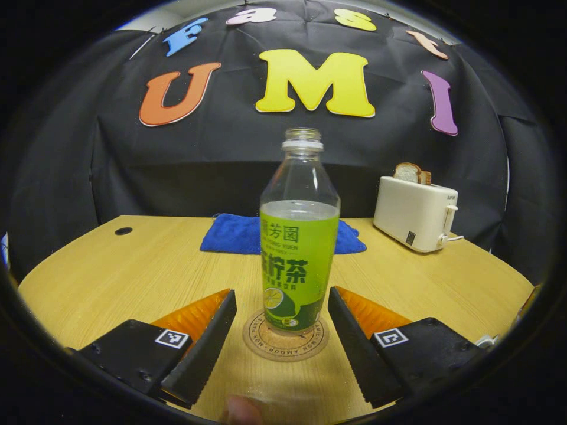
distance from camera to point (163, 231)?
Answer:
0.401 m
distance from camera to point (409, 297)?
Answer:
0.198 m
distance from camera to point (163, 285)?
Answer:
0.213 m
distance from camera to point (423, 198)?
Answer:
0.297 m
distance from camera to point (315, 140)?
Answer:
0.125 m
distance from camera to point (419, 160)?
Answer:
0.479 m
